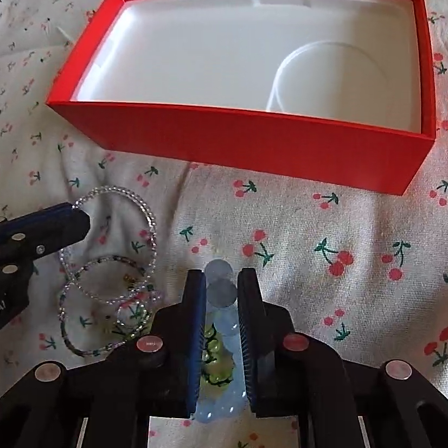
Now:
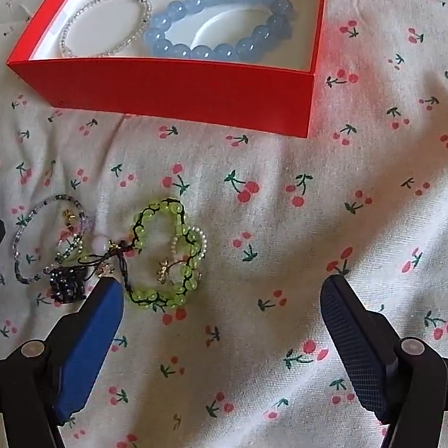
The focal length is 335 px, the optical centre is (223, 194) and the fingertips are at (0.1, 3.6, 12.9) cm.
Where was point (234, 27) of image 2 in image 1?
[318, 64]
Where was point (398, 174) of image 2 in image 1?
out of view
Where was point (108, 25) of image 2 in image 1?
[165, 57]
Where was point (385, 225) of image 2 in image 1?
out of view
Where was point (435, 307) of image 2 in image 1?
out of view
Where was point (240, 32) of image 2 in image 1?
[326, 70]
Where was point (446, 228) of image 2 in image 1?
out of view
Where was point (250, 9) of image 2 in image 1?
[336, 42]
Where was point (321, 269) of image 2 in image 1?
[418, 352]
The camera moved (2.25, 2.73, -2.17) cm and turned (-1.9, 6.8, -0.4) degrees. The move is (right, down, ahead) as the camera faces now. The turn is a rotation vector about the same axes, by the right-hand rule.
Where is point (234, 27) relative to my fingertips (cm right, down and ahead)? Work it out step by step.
Match in image 1: (318, 64)
Lens distortion: too large to triangulate
Estimated depth: about 16.3 cm
Right of the camera: about 0.6 cm
Down from the camera: about -8.9 cm
From the fingertips = (right, down, depth) - fingertips = (0.6, -8.9, 16.3) - (0.1, 3.6, 12.9) = (0.5, -12.5, 3.4) cm
Would closing now pinch that exact spot? no
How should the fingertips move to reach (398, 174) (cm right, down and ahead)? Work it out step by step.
Match in image 1: out of view, so can't triangulate
Estimated depth: about 14.8 cm
Right of the camera: about 8.6 cm
Down from the camera: about -0.9 cm
From the fingertips = (right, down, depth) - fingertips = (8.6, -0.9, 14.8) - (0.1, 3.6, 12.9) = (8.5, -4.5, 1.9) cm
Would closing now pinch that exact spot? no
